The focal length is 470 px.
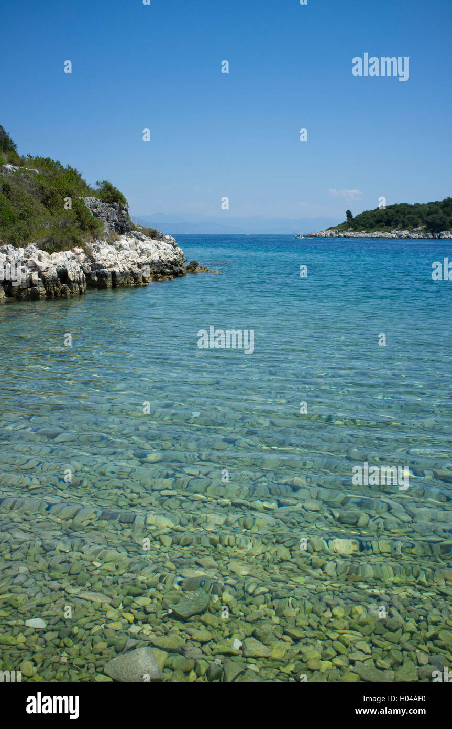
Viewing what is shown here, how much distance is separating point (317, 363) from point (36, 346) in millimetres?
8615

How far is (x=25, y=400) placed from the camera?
988 centimetres

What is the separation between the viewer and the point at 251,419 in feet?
29.0

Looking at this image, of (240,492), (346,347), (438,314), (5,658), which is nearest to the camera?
(5,658)

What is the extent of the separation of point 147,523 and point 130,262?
32128 mm

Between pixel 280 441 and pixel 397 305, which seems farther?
pixel 397 305

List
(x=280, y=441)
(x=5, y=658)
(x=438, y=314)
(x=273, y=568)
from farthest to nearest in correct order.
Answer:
(x=438, y=314)
(x=280, y=441)
(x=273, y=568)
(x=5, y=658)

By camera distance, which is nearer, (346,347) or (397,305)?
(346,347)

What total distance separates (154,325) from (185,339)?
3.15 m

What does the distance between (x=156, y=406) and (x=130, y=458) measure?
233 cm

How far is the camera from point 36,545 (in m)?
5.25

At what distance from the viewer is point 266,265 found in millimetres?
57969

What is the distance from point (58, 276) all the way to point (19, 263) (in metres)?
2.36

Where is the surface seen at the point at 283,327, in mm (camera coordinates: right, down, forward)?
(2252, -1457, 18641)

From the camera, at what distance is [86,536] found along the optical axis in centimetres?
542

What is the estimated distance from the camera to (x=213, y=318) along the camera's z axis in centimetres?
2114

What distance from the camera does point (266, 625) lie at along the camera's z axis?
4277 mm

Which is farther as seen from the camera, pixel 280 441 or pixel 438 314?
pixel 438 314

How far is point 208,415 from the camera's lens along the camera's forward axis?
901 centimetres

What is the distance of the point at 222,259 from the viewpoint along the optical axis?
225 feet

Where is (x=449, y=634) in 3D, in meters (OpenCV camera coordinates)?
(1.96, 2.37, 4.16)

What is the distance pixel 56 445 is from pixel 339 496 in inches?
179

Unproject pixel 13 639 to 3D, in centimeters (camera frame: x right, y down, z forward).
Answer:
(-181, 234, 403)
